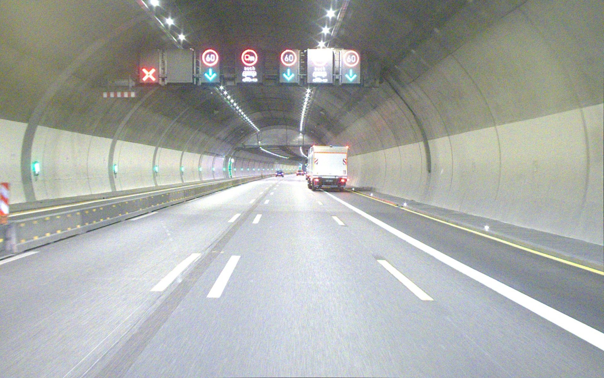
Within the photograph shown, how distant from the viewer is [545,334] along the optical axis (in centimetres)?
1061

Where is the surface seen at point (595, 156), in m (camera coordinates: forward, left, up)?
(24.85, -6.80, 0.66)

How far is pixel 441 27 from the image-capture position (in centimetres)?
3357

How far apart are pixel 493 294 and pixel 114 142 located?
46374 millimetres

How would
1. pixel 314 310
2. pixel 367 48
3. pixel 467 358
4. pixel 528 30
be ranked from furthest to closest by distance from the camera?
pixel 367 48
pixel 528 30
pixel 314 310
pixel 467 358

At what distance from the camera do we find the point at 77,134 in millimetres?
48263

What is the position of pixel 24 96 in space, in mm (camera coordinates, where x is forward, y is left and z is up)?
(37139, 9491, 3037)

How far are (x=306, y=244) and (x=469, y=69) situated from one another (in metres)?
14.5

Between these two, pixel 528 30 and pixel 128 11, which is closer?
pixel 528 30

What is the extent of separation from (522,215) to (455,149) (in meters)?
14.6

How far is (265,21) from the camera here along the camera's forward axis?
48.7 m

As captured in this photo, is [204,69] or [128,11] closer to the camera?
[128,11]

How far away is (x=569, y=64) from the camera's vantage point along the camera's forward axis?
80.6ft

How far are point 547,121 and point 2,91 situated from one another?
1710 centimetres

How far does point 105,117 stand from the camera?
5312 cm

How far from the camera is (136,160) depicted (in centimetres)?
6737

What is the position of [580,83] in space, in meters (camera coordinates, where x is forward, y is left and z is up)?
(24.57, -6.39, 2.31)

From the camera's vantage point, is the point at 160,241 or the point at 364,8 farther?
the point at 364,8

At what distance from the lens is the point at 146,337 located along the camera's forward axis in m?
9.77

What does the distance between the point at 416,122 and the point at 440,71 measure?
1585 centimetres

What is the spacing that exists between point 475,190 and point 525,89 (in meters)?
10.8

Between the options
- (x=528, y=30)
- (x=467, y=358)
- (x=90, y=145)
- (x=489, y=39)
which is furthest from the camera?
(x=90, y=145)

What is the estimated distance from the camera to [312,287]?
1446 centimetres
